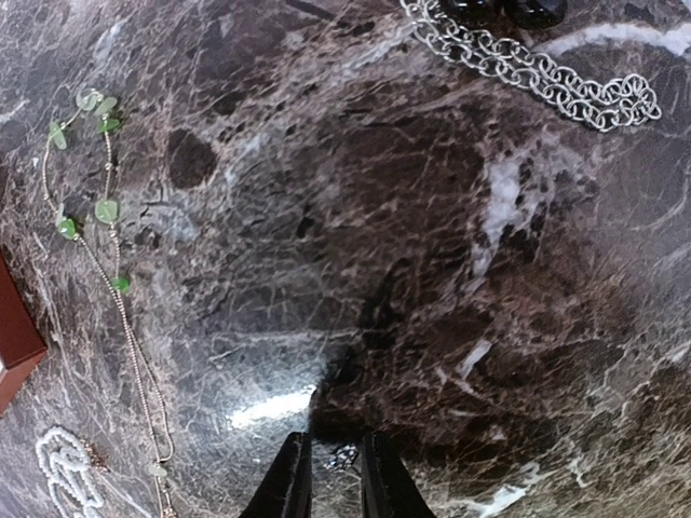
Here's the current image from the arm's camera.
### Which of the two, the point at column 354, row 29 or the point at column 41, row 142, is further from the camera?
The more distant is the point at column 41, row 142.

### depth from camera for the point at column 347, row 214
[cm]
8.3 centimetres from the camera.

### How far is the point at column 563, row 178 from the point at column 41, row 142, in cm?
Somewhere around 16.6 centimetres.

### camera to the point at column 591, row 86 distance pls
[cm]
Somewhere near 6.2 centimetres.

### distance from camera to the point at column 389, row 299, in cm?
8.5 centimetres, roughly.

### Distance of the point at column 176, row 116 from the lens, in cm?
Roughly 8.8 centimetres from the viewpoint.

